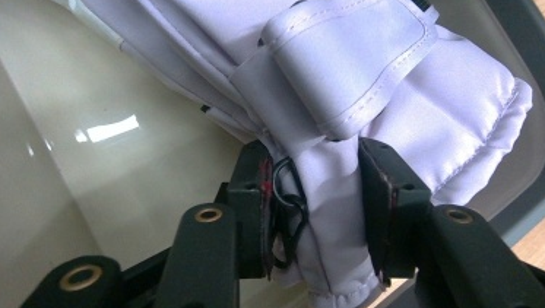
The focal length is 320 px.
- distance from camera to the small black clip seen at (288, 206): 3.2 inches
- the spot at (208, 194) vs the spot at (291, 267) depth delta: 2.8 inches
- range the spot at (208, 194) to the spot at (291, 267): 3.2 inches
- the spot at (317, 120) camera range: 2.9 inches
